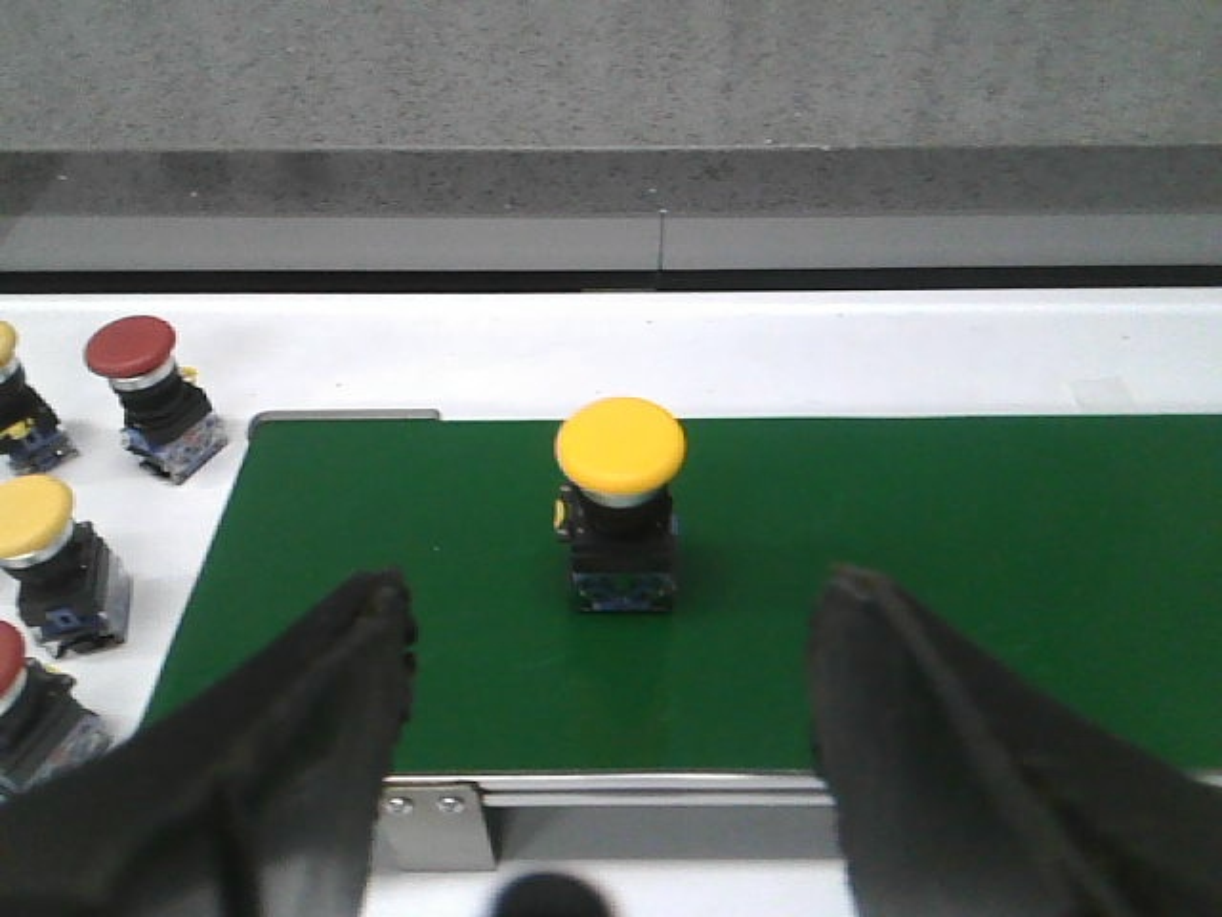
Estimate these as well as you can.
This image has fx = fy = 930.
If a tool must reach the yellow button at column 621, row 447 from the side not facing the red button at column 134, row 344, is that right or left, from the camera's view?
right
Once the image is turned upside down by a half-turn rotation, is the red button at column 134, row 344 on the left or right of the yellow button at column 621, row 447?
right
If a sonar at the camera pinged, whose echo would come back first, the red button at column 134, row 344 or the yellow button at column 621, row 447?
the yellow button
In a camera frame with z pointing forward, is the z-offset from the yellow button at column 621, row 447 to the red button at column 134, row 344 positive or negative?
positive
